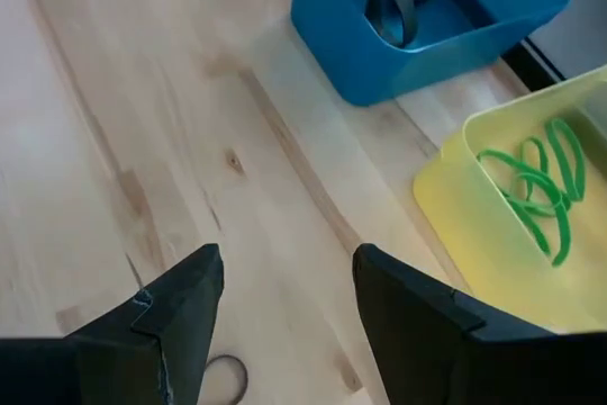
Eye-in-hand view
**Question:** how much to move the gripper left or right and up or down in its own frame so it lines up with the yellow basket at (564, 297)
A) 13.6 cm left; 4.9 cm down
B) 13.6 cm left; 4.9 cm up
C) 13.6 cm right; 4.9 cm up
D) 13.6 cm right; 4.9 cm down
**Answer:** D

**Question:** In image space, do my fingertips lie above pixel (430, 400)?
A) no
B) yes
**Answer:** B

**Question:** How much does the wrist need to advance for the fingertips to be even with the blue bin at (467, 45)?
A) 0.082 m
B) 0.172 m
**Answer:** B

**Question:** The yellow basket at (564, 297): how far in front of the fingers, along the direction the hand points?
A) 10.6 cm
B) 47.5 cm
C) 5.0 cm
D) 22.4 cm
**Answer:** C

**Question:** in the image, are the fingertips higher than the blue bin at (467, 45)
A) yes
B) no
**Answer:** B

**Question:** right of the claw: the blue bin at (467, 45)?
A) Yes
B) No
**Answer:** A

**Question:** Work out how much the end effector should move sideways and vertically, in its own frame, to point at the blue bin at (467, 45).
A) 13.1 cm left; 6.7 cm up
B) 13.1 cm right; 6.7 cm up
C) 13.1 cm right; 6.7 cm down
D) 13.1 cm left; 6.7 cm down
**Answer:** B

